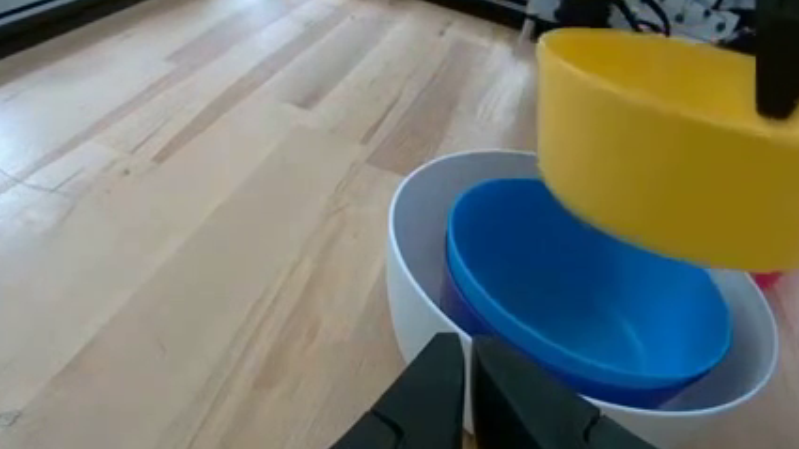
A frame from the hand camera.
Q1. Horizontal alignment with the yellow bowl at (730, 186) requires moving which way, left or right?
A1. right

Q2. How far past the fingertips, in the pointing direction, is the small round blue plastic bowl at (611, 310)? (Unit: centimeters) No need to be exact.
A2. 18 cm

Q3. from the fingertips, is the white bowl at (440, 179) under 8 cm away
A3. nope

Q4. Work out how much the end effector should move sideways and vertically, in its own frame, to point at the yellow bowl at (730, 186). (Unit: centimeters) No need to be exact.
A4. 7 cm to the right, 2 cm up

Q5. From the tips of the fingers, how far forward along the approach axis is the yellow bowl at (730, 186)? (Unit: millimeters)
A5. 60 mm

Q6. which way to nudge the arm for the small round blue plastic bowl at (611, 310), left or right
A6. right

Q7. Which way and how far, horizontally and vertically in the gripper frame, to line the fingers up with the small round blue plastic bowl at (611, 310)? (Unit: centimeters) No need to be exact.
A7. 9 cm to the right, 7 cm down

